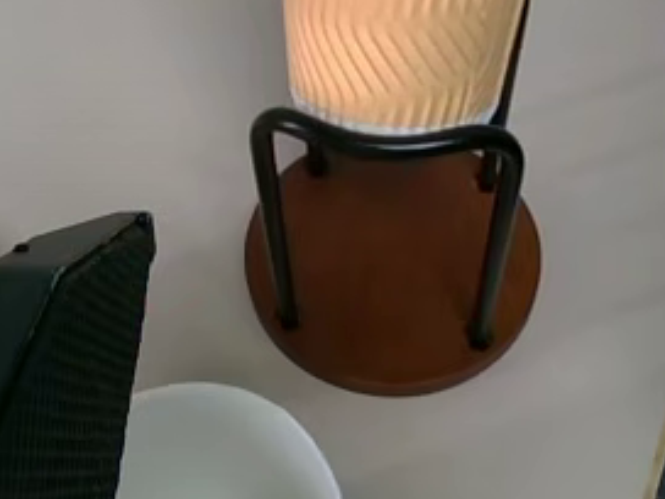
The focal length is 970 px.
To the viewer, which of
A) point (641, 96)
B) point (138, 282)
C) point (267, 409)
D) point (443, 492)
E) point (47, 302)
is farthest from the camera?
point (641, 96)

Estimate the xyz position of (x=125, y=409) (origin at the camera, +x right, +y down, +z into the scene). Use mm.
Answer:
(-20, 15, 95)

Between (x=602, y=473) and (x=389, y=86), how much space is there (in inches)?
6.06

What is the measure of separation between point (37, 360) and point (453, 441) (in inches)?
10.21

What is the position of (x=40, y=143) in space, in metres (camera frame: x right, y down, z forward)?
(-0.118, -0.043, 0.386)

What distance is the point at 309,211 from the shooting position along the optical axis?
1.169 ft

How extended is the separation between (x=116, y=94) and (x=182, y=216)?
2.74 inches

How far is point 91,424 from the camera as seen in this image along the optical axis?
84mm

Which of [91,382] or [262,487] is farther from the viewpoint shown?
[262,487]

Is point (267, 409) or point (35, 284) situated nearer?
point (35, 284)

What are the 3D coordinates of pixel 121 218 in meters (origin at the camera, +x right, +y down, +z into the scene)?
(-0.023, -0.003, 0.103)

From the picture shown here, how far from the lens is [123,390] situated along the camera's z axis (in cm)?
9.4

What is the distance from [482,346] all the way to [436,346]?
0.60 inches

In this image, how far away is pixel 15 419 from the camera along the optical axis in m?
0.068

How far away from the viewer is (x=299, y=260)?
0.346 meters

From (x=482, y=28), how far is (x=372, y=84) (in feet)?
0.096

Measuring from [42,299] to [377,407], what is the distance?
0.256 meters

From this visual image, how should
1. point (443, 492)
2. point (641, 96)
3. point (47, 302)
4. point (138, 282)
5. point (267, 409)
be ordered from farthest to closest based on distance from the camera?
1. point (641, 96)
2. point (443, 492)
3. point (267, 409)
4. point (138, 282)
5. point (47, 302)

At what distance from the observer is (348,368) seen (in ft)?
1.063

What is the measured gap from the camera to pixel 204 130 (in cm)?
38.5

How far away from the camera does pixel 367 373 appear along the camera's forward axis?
323 millimetres

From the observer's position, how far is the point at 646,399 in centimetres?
32.2

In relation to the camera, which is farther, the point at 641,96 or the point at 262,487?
the point at 641,96
